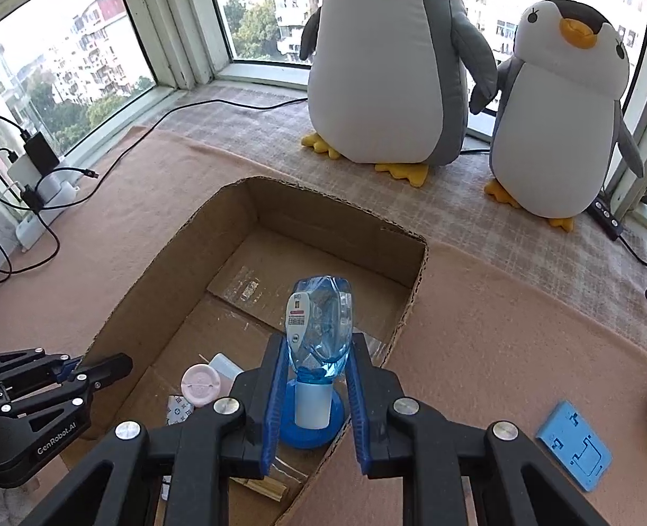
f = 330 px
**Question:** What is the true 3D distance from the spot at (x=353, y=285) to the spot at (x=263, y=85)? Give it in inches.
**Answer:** 16.1

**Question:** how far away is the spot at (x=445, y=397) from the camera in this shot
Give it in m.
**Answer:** 0.204

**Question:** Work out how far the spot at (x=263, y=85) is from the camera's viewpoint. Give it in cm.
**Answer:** 48.7

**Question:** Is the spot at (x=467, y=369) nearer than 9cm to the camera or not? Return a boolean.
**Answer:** false

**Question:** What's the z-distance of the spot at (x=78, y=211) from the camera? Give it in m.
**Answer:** 0.376

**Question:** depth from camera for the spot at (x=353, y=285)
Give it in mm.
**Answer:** 256

